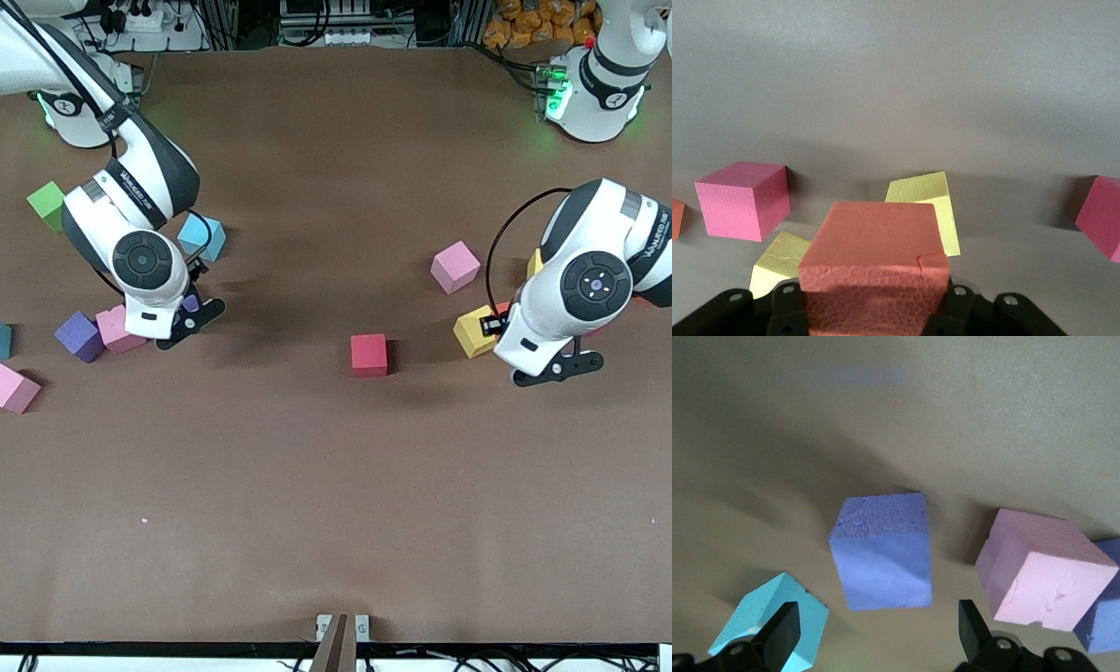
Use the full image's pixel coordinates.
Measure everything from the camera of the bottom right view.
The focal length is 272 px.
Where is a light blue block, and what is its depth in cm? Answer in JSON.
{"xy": [760, 607], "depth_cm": 21.8}
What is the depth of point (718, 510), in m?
0.219
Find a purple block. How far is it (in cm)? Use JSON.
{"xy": [882, 554], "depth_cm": 16.4}
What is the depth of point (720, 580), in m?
0.255
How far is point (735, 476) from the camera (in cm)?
20.5
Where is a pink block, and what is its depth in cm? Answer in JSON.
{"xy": [1042, 575], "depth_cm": 16.9}
